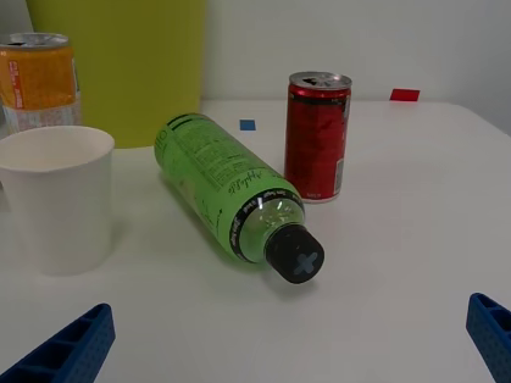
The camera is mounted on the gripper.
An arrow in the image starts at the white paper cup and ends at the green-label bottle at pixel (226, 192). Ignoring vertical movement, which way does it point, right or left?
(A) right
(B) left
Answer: A
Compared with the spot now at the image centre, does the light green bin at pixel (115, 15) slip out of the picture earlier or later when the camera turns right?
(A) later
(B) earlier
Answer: B
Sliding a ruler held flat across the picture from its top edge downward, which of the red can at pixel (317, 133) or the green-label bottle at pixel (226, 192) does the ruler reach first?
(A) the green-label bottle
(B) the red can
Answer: B
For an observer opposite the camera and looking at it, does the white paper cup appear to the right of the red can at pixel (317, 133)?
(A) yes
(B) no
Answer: A
